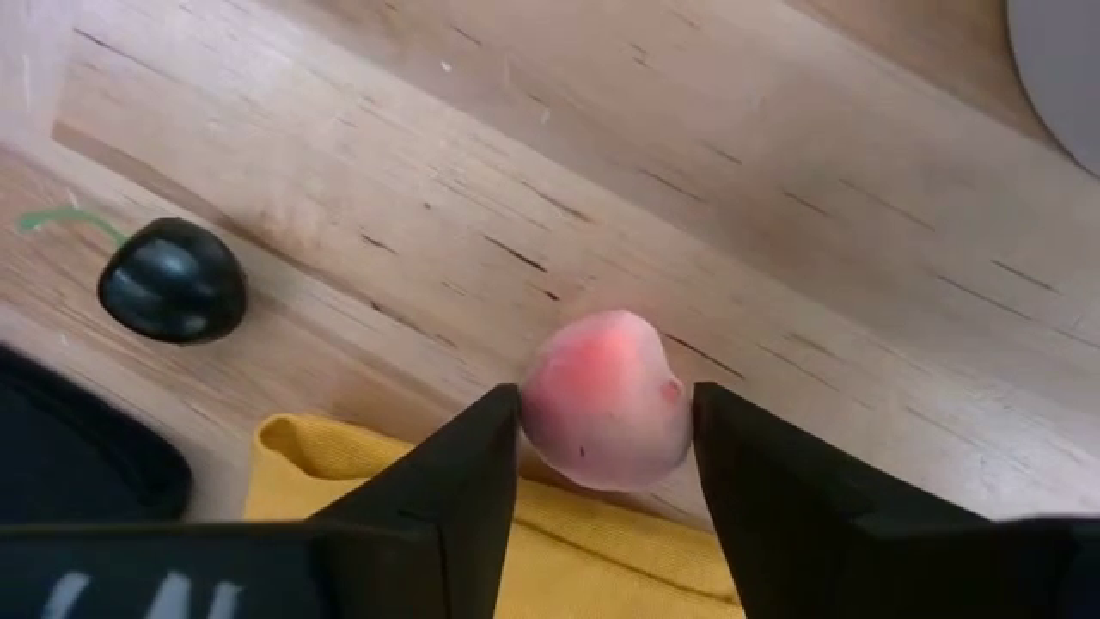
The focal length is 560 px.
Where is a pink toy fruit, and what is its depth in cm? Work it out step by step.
Pixel: (605, 404)
Opposite edges: (557, 330), (654, 482)
Span in the image = √((654 − 557)² + (482 − 330)²) = 180 px
True span ≈ 3.4 cm
Depth = focal length × true span / span in the image = 560 × 3.4 / 180 = 10.6 cm
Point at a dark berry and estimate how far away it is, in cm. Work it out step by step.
Pixel: (174, 284)
Opposite edges: (151, 338), (205, 228)
Span in the image = √((205 − 151)² + (338 − 228)²) = 123 px
True span ≈ 2.4 cm
Depth = focal length × true span / span in the image = 560 × 2.4 / 123 = 10.9 cm
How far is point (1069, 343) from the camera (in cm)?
11.2
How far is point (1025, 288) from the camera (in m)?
0.110
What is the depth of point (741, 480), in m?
0.083
